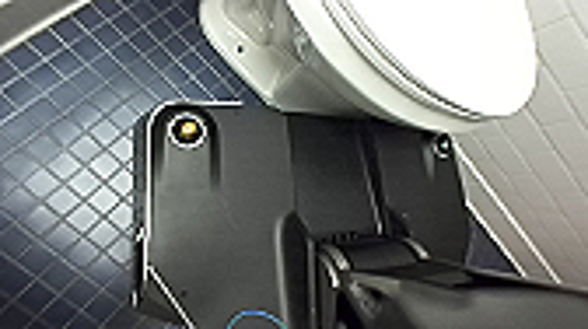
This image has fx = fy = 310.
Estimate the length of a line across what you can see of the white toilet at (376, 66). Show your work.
Physical size ≈ 62.6 cm
Opposite edges: (232, 66), (533, 66)
Size in pixels = 533 - 232 = 301 px
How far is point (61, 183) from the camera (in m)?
0.64
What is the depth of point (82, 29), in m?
0.69
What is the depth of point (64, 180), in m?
0.65
